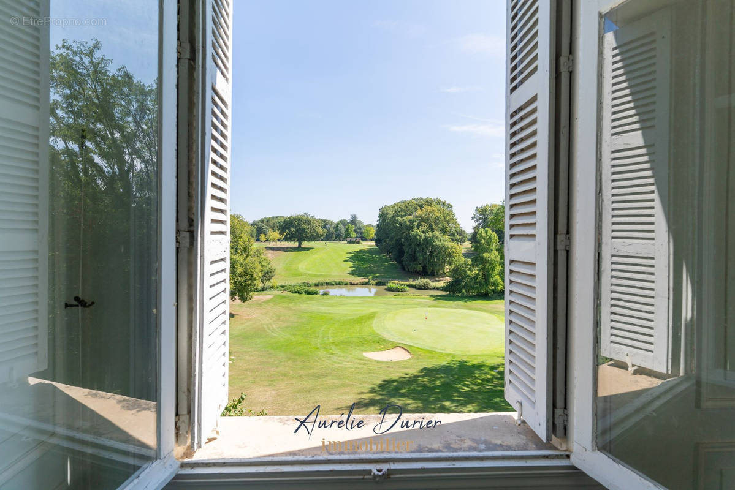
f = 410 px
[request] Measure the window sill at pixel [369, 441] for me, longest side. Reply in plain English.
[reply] 3.6ft.
